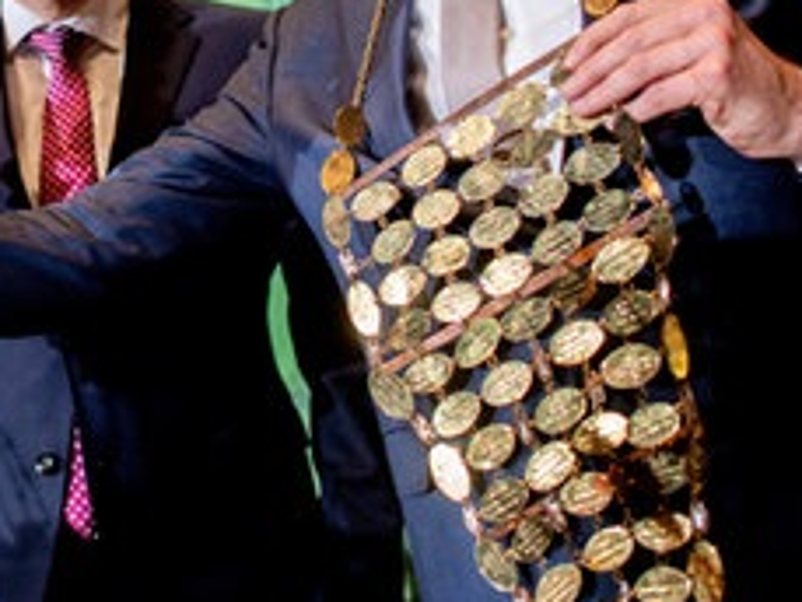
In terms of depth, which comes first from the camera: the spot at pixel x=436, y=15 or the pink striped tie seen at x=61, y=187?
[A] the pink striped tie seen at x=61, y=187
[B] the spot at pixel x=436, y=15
B

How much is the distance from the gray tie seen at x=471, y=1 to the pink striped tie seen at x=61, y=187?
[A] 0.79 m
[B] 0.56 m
B

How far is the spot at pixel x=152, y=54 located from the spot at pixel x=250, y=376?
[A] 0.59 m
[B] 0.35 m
B

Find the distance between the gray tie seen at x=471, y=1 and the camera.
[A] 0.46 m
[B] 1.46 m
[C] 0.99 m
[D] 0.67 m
B

